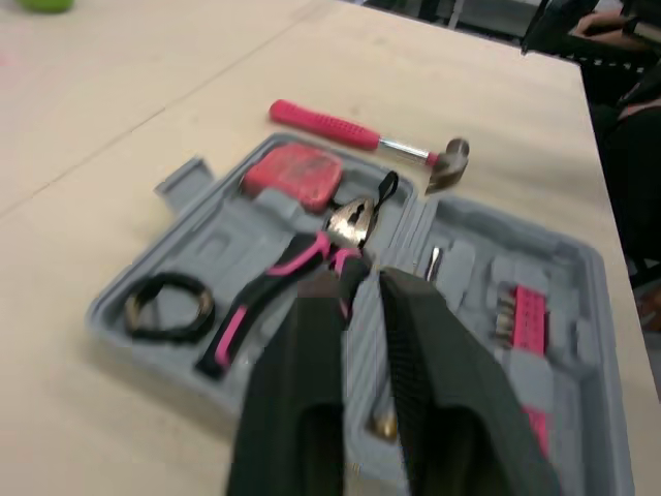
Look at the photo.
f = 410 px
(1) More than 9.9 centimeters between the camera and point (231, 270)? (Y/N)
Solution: Y
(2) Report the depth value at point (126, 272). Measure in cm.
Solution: 20.3 centimeters
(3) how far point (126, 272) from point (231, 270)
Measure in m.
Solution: 0.055 meters
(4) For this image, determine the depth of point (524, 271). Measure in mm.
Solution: 249 millimeters
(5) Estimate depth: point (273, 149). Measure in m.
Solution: 0.309 meters
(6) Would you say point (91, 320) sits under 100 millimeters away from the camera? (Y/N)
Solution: N
